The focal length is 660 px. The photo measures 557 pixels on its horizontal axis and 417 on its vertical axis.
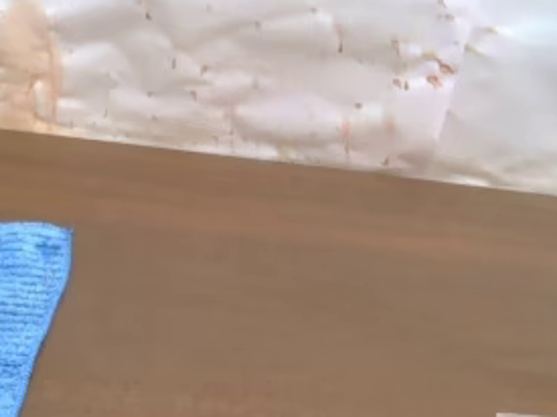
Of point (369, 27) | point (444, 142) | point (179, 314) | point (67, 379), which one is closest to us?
point (67, 379)

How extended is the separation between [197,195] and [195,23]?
6.04 inches

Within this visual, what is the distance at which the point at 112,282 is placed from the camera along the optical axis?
0.408m

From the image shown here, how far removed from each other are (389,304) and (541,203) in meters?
0.281

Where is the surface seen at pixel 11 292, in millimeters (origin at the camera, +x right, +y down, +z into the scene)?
(-158, 50, 370)

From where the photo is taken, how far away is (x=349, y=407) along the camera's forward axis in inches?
14.11

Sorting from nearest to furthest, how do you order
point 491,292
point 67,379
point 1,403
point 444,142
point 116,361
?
point 1,403 < point 67,379 < point 116,361 < point 491,292 < point 444,142

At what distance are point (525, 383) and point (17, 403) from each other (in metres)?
0.293

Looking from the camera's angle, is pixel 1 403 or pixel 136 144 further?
pixel 136 144

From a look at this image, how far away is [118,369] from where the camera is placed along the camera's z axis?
1.121ft

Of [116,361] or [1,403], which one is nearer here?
[1,403]

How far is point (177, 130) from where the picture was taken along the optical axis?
0.611 m

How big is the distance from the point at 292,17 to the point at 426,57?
0.420 ft

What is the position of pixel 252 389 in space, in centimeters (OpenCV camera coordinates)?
(-1.5, 9.7, 35.2)

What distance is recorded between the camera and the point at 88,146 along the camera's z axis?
0.579 m

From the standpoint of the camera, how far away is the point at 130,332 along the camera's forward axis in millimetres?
370

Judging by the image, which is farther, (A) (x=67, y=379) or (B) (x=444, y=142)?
(B) (x=444, y=142)

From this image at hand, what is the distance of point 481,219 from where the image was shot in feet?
1.995

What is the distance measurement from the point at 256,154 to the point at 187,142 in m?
0.067

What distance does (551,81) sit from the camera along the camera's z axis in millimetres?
647

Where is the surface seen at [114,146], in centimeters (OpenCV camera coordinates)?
(-15.0, -5.7, 59.0)

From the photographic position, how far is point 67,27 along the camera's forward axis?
0.555m

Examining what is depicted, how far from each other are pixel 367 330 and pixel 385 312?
0.029m
